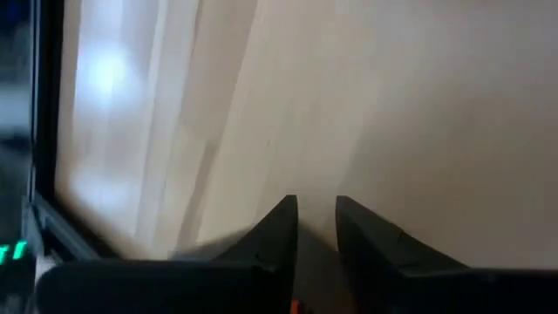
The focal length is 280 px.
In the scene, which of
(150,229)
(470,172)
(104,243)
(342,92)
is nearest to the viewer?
(470,172)

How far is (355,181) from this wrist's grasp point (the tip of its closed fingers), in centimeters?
6.3

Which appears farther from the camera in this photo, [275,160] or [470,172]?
[275,160]

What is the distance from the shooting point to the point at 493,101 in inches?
4.97

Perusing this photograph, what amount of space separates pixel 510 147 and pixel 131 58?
27.3cm

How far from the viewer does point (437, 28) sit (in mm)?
132

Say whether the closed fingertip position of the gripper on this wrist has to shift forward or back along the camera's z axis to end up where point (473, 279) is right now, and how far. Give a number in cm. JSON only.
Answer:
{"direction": "back", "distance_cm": 7.4}

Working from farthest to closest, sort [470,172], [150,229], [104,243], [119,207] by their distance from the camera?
[104,243], [119,207], [150,229], [470,172]

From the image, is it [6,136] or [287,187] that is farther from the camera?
[6,136]

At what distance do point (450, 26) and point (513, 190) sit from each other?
0.081 metres

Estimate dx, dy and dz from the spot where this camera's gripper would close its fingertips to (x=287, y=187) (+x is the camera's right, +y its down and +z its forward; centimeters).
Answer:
(-0.6, -0.1, 7.6)

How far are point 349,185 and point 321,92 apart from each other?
0.057 meters

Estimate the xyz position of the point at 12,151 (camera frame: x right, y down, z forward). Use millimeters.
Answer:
(-339, -11, 352)

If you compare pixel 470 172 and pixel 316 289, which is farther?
pixel 316 289

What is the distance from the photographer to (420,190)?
14.7 centimetres

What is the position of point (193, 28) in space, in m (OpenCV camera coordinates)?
(-0.064, -0.095, 0.203)

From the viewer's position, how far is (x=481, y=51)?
12.6 cm

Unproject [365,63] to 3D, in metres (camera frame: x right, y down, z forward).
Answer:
(0.045, -0.052, 0.150)

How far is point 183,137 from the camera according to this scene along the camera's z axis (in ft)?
0.736

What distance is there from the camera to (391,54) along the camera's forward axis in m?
0.144

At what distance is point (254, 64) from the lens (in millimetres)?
183

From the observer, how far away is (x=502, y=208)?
0.130m

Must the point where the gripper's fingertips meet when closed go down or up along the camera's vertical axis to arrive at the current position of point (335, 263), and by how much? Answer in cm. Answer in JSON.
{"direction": "down", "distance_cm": 4.6}

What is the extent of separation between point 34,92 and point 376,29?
14.37 inches

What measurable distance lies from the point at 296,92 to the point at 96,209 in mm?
270

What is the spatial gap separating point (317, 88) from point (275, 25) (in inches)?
1.89

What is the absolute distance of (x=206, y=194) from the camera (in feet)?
0.727
